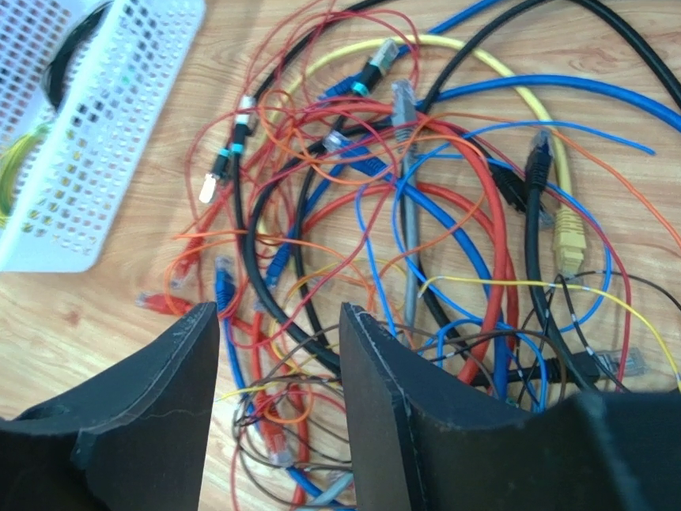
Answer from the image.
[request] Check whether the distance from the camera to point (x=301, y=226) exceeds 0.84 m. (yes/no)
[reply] no
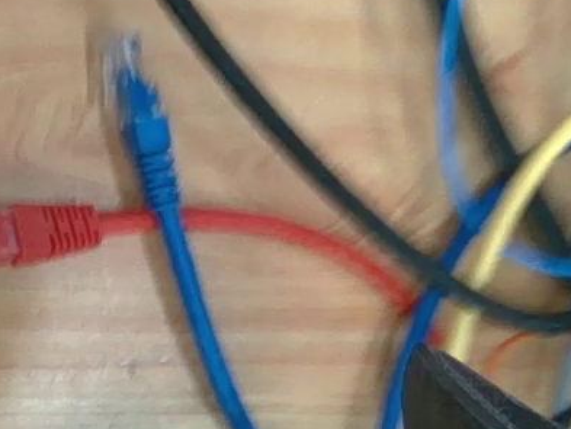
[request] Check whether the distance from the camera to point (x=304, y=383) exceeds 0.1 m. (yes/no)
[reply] yes
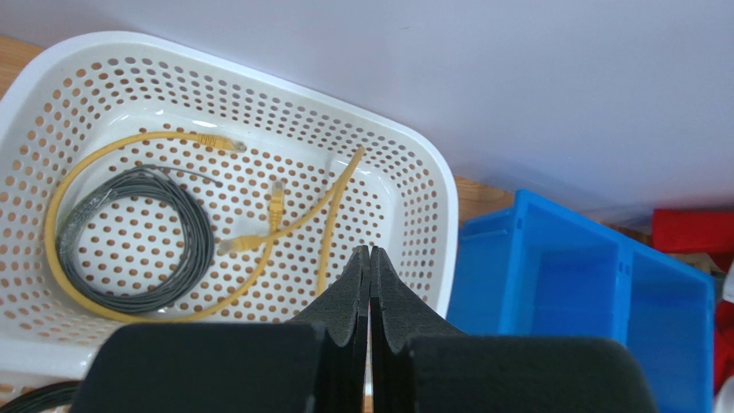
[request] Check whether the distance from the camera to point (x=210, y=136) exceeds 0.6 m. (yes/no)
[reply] no
